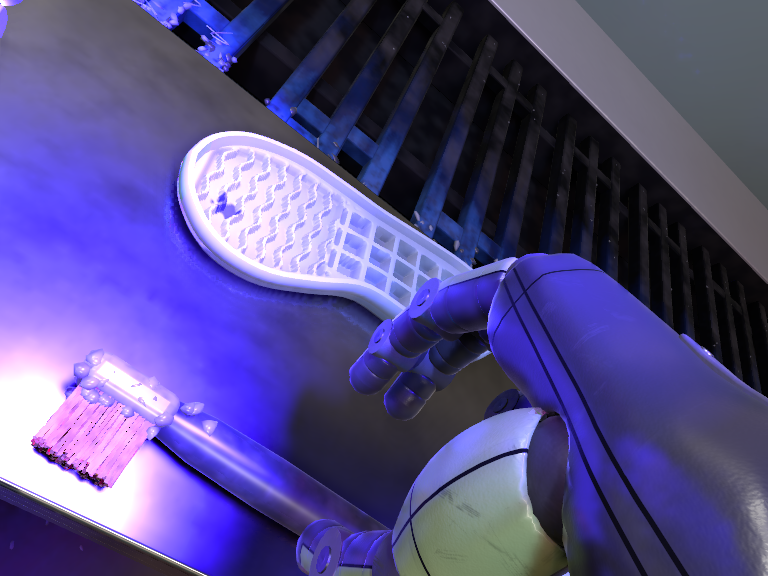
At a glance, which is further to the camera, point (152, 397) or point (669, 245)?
point (669, 245)

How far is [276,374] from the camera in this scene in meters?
0.257

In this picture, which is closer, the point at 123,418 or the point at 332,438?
the point at 123,418

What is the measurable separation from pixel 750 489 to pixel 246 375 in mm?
210

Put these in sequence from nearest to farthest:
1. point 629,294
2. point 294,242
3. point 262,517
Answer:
point 629,294 < point 262,517 < point 294,242

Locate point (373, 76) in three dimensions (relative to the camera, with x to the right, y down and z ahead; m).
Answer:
(-0.008, -0.168, 0.441)

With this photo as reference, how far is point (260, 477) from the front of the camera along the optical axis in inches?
8.34

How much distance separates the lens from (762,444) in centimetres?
7.2

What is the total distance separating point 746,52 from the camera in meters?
0.922

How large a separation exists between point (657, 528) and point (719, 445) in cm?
1.4

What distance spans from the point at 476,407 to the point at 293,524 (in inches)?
5.52

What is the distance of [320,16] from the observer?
539 millimetres

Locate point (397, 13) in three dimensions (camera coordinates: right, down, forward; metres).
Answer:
(0.013, -0.260, 0.527)

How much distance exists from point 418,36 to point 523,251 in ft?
0.830

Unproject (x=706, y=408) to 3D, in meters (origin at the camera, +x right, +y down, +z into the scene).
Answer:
(0.046, 0.017, 0.079)

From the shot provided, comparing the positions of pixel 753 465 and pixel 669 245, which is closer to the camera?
pixel 753 465

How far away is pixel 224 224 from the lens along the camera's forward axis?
26.3 cm

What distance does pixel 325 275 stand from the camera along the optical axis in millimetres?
284

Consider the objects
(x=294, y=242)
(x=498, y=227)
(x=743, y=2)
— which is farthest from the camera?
(x=743, y=2)

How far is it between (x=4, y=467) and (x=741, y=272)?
818mm

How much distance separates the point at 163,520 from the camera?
0.674 ft

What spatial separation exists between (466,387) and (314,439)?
10.8cm

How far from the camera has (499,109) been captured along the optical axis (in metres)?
0.543
